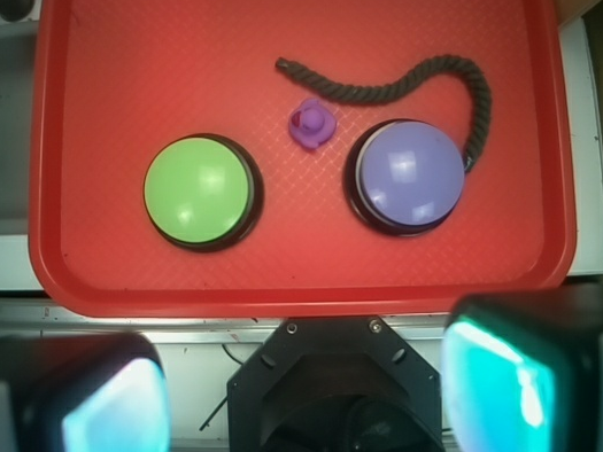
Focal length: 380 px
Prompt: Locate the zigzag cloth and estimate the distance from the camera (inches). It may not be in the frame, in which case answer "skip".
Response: skip

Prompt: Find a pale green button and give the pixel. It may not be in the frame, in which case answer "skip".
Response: 200,192

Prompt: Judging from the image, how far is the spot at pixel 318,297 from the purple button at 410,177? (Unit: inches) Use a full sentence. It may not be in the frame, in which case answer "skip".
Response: The distance separating the spot at pixel 318,297 and the purple button at 410,177 is roughly 4.2 in.

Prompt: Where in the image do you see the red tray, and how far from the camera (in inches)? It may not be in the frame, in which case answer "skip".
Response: 164,41, 11.4 in

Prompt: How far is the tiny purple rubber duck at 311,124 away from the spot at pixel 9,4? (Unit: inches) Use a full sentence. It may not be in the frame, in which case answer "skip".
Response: The real-world distance between the tiny purple rubber duck at 311,124 and the spot at pixel 9,4 is approximately 11.3 in.

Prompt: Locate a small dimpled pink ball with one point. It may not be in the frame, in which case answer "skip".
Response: skip

